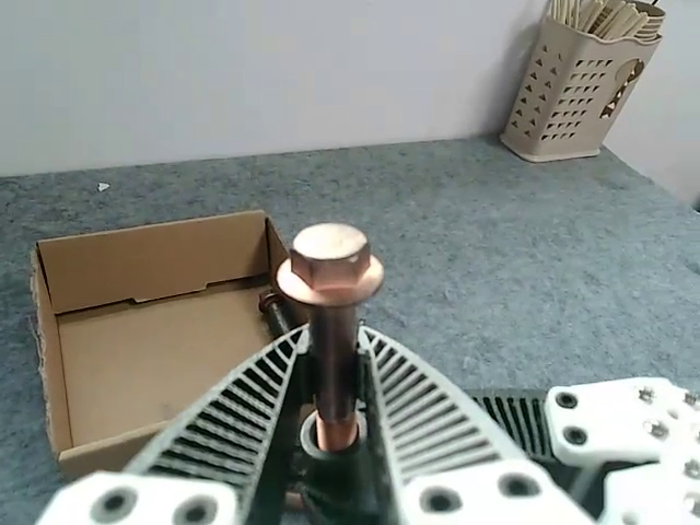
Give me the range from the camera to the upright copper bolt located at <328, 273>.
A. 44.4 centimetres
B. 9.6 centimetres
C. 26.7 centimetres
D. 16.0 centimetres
B.
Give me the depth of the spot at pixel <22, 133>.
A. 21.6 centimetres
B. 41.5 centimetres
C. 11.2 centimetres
B.
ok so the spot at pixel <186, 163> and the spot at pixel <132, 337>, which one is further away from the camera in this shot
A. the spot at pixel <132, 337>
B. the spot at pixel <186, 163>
B.
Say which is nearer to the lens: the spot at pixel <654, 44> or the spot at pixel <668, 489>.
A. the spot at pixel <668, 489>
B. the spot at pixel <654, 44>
A.
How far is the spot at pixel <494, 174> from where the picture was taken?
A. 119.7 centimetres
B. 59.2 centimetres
B.
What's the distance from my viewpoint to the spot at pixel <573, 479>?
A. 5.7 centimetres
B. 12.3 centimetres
B.
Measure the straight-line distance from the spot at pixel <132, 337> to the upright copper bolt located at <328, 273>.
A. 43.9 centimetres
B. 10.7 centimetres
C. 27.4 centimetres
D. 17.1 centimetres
C.
